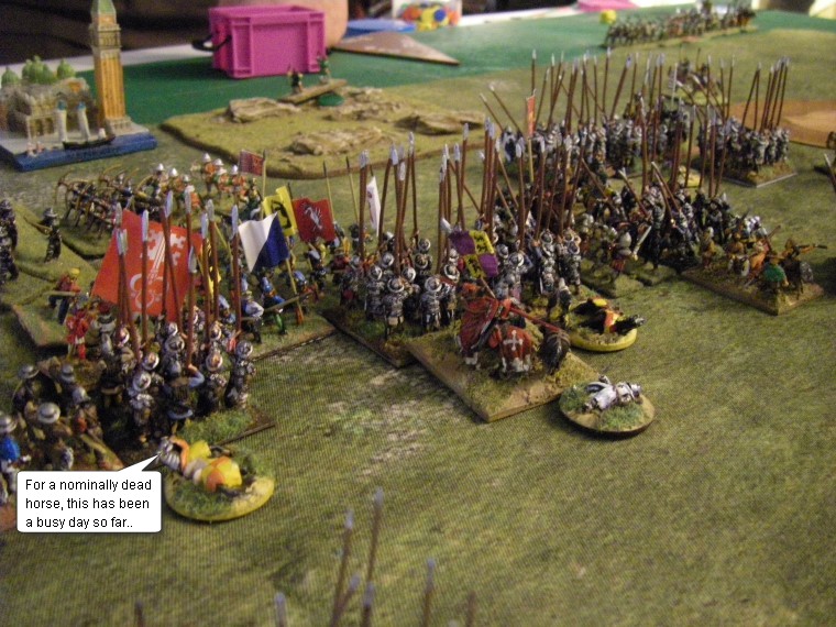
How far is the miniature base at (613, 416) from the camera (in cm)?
25.7
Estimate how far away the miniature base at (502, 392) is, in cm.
27.0
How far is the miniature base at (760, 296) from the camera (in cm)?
32.3
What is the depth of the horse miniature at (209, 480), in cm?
21.4
